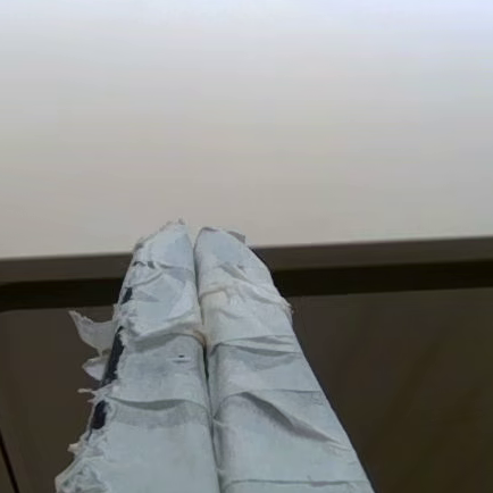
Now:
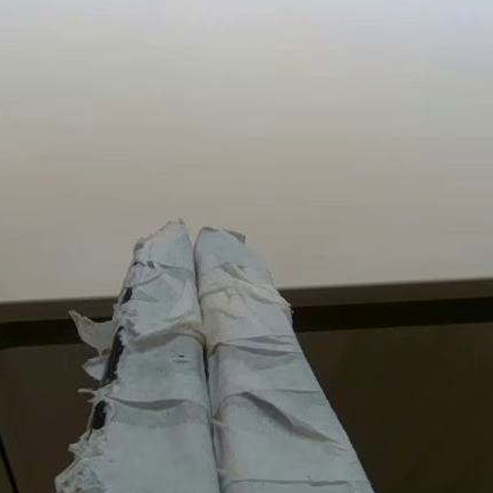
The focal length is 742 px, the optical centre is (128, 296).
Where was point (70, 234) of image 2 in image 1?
[66, 191]
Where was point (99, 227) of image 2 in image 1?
[96, 184]
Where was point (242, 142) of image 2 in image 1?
[247, 99]
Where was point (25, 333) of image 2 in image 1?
[18, 296]
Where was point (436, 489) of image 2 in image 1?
[447, 472]
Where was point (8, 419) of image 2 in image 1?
[1, 393]
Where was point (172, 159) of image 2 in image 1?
[173, 116]
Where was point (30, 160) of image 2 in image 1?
[24, 117]
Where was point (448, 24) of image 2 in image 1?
out of view
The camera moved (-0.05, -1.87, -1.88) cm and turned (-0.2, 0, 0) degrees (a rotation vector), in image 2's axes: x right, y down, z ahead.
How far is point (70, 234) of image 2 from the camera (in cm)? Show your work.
Match in image 1: (66, 191)
Lens distortion: small
Without the rotation = (66, 191) rotated by (0.2, 0, 0) degrees = (66, 188)
Disparity in y = 188 - 234 = -46 px
Pixels from centre = 188 - 296 = -108 px
Depth = (focal length * move down - pixels from centre * move ahead) / disparity = (742 * (-1.87) - (-108) * (-1.88)) / (-46) = (-1387.54 - 203.04) / (-46) = -1590.58 / (-46) = 34.6 cm
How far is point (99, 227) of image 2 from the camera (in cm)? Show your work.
Match in image 1: (96, 184)
Lens distortion: small
Without the rotation = (96, 184) rotated by (0.2, 0, 0) degrees = (96, 181)
Disparity in y = 181 - 227 = -46 px
Pixels from centre = 181 - 296 = -115 px
Depth = (focal length * move down - pixels from centre * move ahead) / disparity = (742 * (-1.87) - (-115) * (-1.88)) / (-46) = (-1387.54 - 216.2) / (-46) = -1603.74 / (-46) = 34.9 cm
